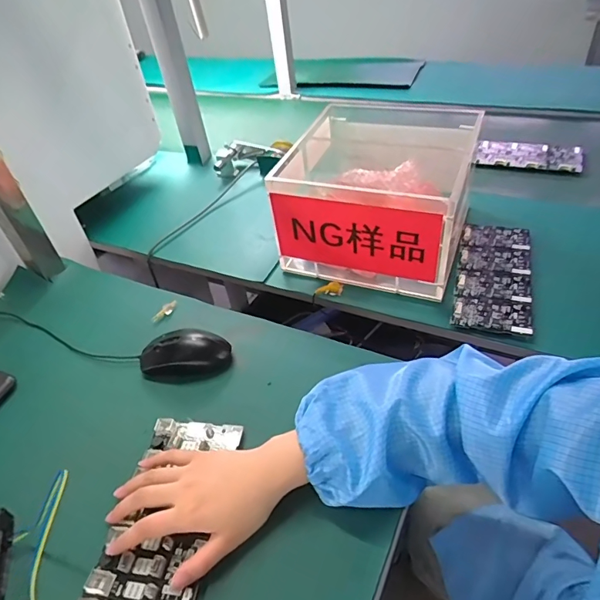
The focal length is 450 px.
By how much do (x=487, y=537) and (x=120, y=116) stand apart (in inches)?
36.27

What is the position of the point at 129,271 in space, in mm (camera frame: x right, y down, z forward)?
(-336, -57, 882)

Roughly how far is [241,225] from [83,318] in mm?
322

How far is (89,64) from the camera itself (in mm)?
757

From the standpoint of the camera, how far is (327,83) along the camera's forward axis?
48.65 inches

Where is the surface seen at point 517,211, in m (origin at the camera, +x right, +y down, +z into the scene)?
(0.356, -0.145, 0.732)

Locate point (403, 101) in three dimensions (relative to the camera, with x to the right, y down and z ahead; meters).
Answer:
(0.276, -0.528, 1.185)

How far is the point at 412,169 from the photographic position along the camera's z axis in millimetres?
656

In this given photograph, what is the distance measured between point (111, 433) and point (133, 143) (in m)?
0.616

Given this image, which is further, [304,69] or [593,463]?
[304,69]

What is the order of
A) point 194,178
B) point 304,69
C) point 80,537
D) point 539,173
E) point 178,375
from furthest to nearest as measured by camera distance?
1. point 304,69
2. point 194,178
3. point 539,173
4. point 178,375
5. point 80,537

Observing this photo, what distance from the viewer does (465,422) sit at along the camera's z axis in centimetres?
39.5

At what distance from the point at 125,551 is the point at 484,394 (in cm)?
34.8

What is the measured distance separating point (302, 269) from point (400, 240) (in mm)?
176

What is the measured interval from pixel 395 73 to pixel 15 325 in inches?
42.11

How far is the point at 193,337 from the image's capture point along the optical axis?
55.5 centimetres

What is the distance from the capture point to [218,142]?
54.30 inches

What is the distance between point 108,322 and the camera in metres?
0.633

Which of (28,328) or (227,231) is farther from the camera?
(227,231)

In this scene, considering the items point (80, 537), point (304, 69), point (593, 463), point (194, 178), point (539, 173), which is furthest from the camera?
point (304, 69)

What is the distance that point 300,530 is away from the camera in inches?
15.68

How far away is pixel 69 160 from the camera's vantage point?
808 millimetres

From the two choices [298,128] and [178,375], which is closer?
[178,375]
